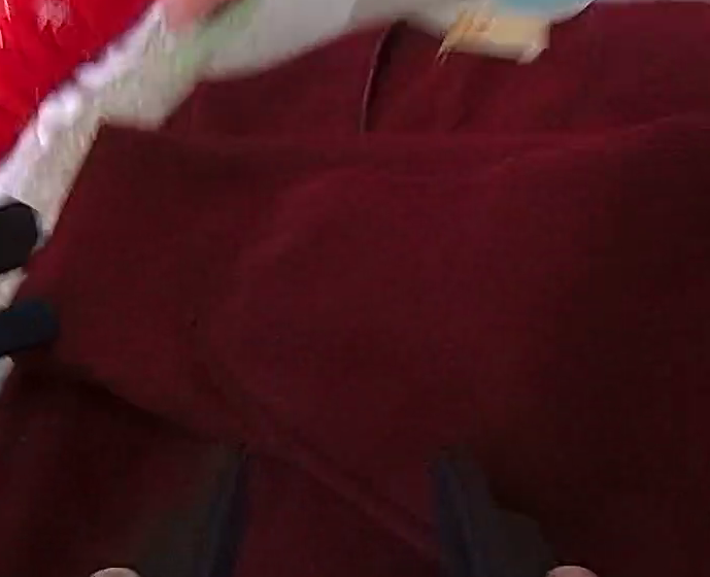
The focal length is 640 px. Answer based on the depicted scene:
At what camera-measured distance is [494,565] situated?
78mm

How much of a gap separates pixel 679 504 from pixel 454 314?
63mm

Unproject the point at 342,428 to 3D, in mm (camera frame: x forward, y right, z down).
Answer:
(137, -3, 31)

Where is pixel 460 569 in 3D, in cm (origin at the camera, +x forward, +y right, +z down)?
(8.4, 1.5, 4.0)

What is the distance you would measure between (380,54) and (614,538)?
0.648 ft

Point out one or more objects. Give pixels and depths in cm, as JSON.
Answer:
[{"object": "folded sleeve", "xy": [684, 292], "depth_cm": 11.2}]

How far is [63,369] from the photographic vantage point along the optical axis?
0.210 m

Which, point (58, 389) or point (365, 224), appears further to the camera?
point (58, 389)

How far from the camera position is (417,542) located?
115 mm

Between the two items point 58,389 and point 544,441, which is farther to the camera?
point 58,389

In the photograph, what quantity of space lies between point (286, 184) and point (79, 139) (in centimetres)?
28.1

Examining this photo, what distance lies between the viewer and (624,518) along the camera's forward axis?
0.325ft

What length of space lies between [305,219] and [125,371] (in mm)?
76

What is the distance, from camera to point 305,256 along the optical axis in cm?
17.1

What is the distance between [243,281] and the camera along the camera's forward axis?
7.12 inches

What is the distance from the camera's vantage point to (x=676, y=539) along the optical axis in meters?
0.093

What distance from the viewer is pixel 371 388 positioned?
0.139 meters

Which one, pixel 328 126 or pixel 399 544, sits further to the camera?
pixel 328 126
